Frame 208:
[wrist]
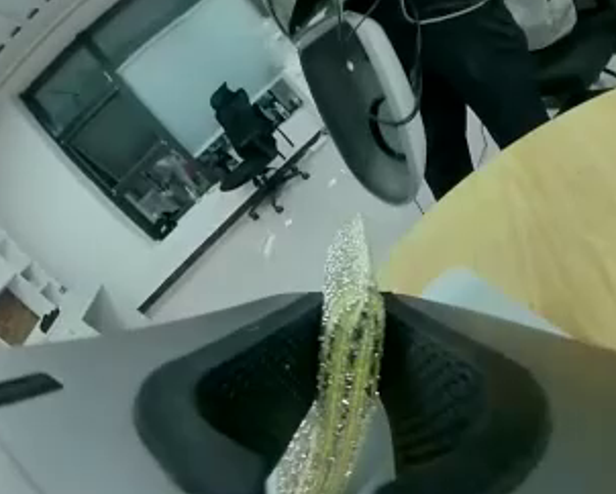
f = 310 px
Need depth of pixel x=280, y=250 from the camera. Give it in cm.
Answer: around 237 cm
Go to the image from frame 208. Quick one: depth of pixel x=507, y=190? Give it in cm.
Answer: around 25 cm
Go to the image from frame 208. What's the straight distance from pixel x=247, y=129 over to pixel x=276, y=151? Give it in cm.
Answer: around 35 cm
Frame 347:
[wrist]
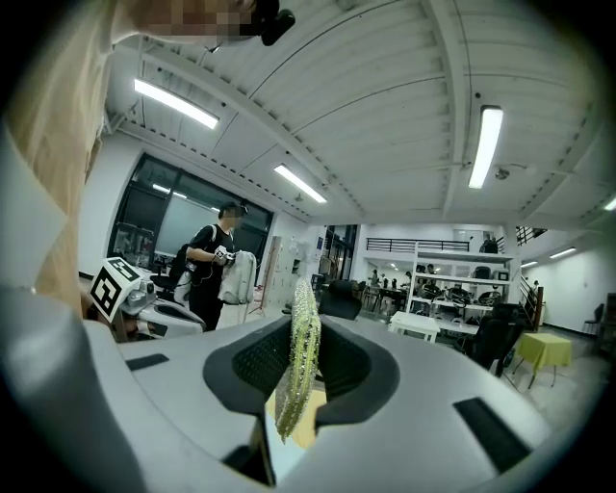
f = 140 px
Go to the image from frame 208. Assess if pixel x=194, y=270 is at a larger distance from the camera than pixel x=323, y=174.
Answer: yep
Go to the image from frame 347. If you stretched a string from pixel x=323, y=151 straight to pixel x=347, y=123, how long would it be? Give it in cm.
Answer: around 64 cm
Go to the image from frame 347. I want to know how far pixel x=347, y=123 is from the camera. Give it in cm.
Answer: around 150 cm
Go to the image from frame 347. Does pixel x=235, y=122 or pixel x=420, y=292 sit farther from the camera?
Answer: pixel x=420, y=292
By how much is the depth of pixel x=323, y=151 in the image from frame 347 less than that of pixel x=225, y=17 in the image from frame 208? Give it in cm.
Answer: 91 cm
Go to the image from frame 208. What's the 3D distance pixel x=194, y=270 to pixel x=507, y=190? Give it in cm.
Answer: around 338 cm
